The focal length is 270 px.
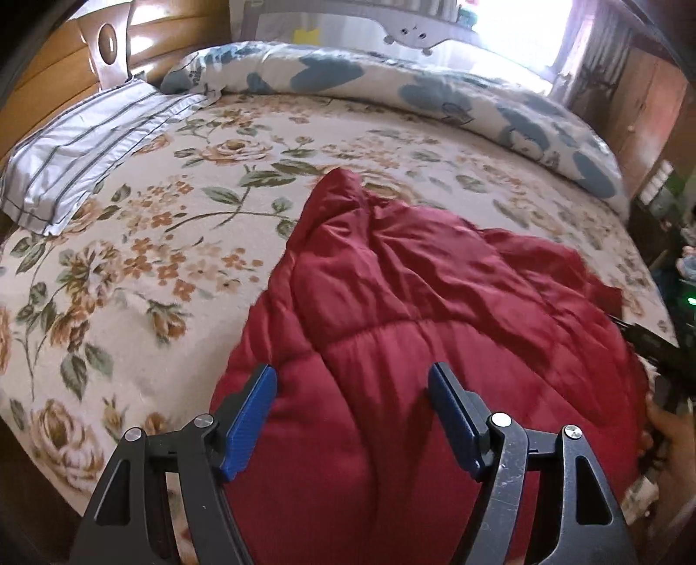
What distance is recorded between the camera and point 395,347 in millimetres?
132

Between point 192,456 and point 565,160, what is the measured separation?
116.8 centimetres

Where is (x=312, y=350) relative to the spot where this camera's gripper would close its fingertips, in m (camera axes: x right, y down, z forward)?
(-0.019, -0.006, 0.004)

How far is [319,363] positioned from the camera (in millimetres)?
130

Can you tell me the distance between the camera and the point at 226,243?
0.983 feet

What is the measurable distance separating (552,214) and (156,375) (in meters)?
0.80

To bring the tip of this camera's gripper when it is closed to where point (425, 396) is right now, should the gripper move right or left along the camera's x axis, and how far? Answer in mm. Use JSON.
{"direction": "right", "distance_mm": 35}

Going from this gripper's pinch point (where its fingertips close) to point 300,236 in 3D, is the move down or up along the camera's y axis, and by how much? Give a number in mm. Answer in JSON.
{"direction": "up", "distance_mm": 73}

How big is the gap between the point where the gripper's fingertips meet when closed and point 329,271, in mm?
55

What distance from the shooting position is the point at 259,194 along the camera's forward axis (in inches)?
14.30

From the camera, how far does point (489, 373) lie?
0.424 ft

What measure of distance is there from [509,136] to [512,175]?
0.870ft

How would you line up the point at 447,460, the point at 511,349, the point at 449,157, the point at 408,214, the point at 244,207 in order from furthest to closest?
the point at 449,157, the point at 244,207, the point at 408,214, the point at 511,349, the point at 447,460

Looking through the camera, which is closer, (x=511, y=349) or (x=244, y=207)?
(x=511, y=349)

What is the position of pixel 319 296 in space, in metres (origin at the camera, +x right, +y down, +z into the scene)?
(-0.017, 0.002, 0.146)

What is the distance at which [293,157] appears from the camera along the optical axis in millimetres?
441

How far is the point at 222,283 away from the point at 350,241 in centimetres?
16.5

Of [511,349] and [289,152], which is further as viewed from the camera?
[289,152]

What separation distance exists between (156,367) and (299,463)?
0.593 feet

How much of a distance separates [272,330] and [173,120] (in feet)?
2.63

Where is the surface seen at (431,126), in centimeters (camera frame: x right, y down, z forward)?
(23.7, -49.2, 67.6)

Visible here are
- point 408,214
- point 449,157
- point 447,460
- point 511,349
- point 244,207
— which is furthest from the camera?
point 449,157

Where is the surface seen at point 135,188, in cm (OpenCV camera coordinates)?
(-38.5, -18.6, 34.6)

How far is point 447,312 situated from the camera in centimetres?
15.0

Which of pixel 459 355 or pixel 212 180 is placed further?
pixel 212 180

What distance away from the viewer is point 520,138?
0.69 meters

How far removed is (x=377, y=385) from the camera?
11.9 cm
